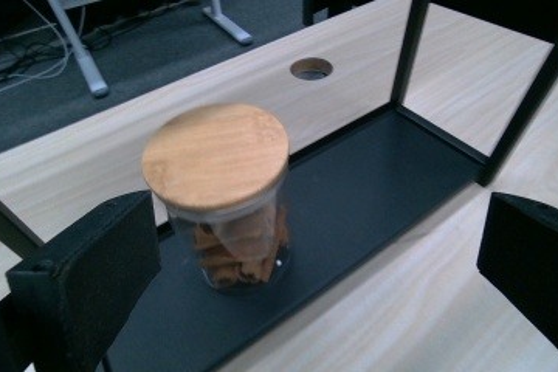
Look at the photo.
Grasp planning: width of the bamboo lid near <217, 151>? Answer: Around 2.5 inches.
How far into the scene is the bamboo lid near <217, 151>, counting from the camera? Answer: Around 6.0 inches.
